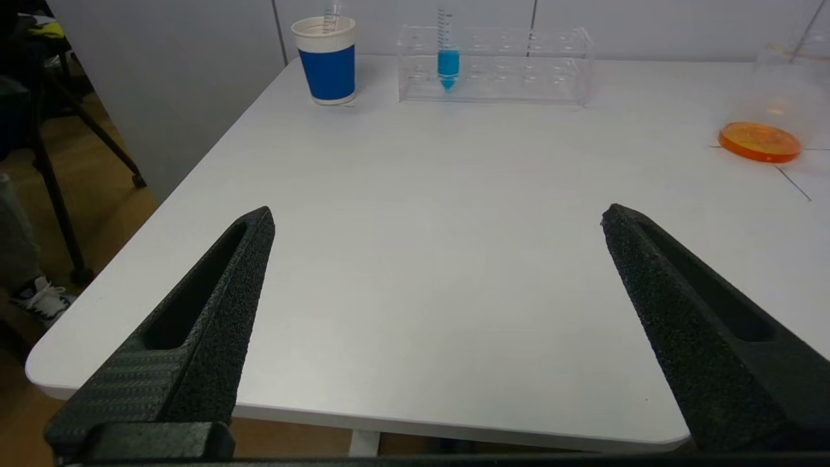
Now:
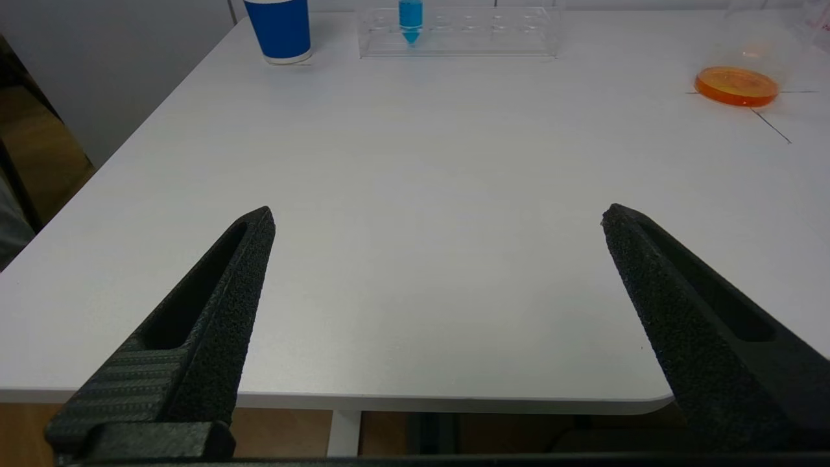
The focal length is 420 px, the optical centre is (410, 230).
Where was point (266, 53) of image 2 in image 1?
[314, 94]
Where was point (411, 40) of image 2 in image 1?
[447, 87]
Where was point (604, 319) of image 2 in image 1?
[620, 361]
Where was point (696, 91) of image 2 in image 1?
[720, 145]
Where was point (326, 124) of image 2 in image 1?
[367, 163]
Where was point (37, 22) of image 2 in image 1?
[112, 58]
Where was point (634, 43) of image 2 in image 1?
[660, 96]
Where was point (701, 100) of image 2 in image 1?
[724, 154]
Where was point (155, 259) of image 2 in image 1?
hidden
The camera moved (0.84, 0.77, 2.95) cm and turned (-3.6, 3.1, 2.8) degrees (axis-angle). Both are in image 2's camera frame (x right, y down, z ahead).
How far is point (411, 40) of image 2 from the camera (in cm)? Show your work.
Same point in image 1: (447, 87)
Lens distortion: small
With the camera's turn undone = (447, 87) rotated by (3.6, -3.1, -2.8) degrees = (417, 56)
Shift in y = 56 - 40 = 16 px
Pixels from centre = 56 - 230 = -174 px
Depth = (focal length * move down - pixels from centre * move ahead) / shift = (420 * 0.77 - (-174) * 2.95) / 16 = (323.4 - (-513.3)) / 16 = 836.7 / 16 = 52.3 cm
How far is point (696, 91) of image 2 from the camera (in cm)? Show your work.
Same point in image 1: (720, 145)
Lens distortion: small
With the camera's turn undone = (720, 145) rotated by (3.6, -3.1, -2.8) degrees = (686, 107)
Shift in y = 107 - 91 = 16 px
Pixels from centre = 107 - 230 = -123 px
Depth = (focal length * move down - pixels from centre * move ahead) / shift = (420 * 0.77 - (-123) * 2.95) / 16 = (323.4 - (-362.85)) / 16 = 686.25 / 16 = 42.9 cm
